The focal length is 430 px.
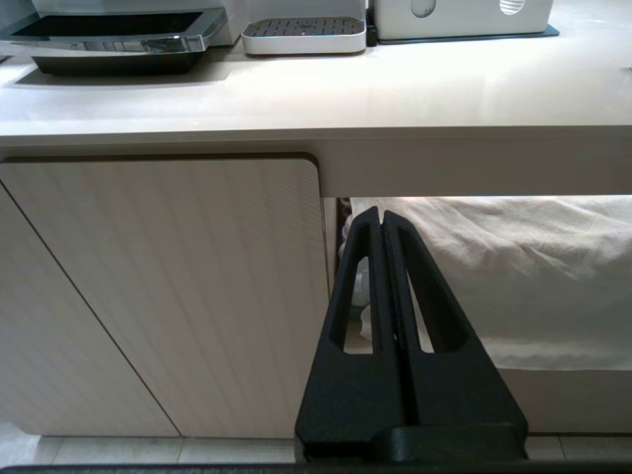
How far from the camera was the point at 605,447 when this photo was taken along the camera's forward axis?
101.6 cm

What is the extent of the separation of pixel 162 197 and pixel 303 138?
0.203 metres

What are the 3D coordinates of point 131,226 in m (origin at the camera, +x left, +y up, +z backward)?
(0.251, 0.015, -0.604)

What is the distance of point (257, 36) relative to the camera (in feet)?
2.130

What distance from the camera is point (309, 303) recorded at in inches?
27.47

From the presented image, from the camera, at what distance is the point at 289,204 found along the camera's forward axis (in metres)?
0.558

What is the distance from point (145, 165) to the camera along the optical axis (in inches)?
20.90

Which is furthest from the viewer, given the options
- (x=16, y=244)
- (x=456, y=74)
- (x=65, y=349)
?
(x=65, y=349)

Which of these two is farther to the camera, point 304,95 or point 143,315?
point 143,315

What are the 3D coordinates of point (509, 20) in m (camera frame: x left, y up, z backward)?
(-0.306, 0.343, -0.658)

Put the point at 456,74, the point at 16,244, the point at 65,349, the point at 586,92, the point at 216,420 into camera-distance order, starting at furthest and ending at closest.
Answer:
the point at 216,420
the point at 65,349
the point at 16,244
the point at 456,74
the point at 586,92

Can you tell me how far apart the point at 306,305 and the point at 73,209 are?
35.9cm

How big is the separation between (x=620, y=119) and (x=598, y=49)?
230 mm

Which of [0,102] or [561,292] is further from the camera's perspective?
[561,292]

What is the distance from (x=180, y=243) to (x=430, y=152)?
14.42 inches

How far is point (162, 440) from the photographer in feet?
3.773

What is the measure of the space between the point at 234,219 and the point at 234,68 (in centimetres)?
22.9

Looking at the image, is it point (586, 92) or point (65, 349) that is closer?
point (586, 92)

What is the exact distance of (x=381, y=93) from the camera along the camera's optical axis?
1.782ft

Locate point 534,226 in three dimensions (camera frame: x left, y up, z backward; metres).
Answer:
(-0.418, 0.020, -0.790)

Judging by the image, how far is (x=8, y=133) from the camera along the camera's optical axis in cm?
52.6

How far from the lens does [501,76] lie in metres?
0.564

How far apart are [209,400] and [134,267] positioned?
0.436 m
